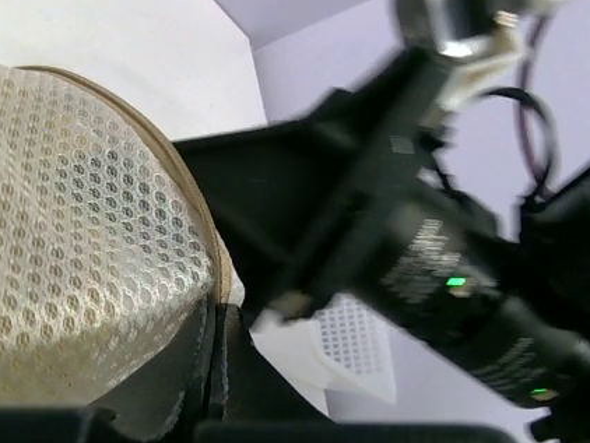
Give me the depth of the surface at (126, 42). 53.2 centimeters.
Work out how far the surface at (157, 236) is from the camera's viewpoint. 15.4 centimeters.
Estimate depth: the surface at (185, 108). 61.8 centimeters.
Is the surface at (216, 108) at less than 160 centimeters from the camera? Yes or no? Yes.
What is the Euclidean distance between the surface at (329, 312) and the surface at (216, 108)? 34.7 centimeters.
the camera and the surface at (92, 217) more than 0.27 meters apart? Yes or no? No.
